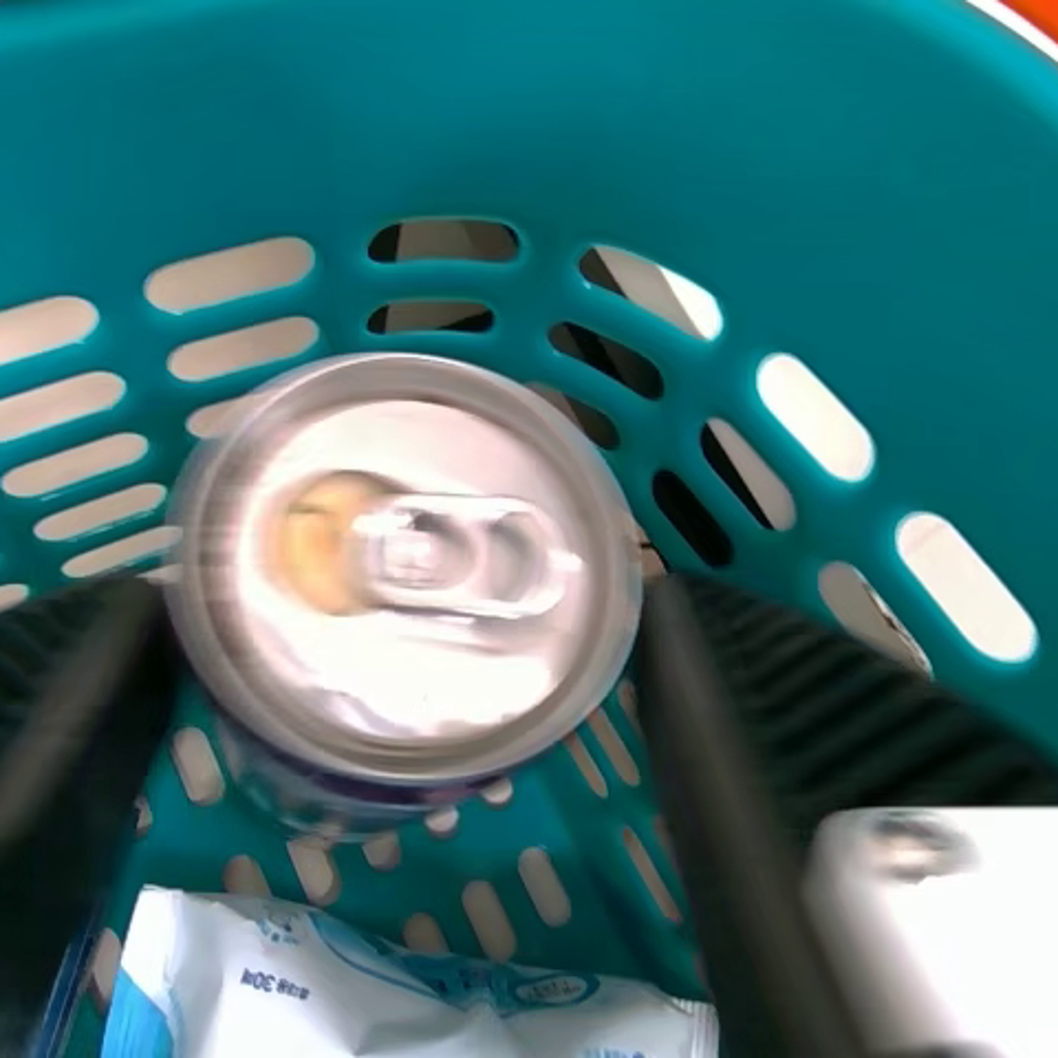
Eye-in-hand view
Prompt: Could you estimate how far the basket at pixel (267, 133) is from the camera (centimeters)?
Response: about 11.1 centimeters

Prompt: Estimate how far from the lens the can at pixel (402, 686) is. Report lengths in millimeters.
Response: about 99 millimeters

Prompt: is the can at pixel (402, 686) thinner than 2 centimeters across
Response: no

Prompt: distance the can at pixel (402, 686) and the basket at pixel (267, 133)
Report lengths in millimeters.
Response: about 73 millimeters

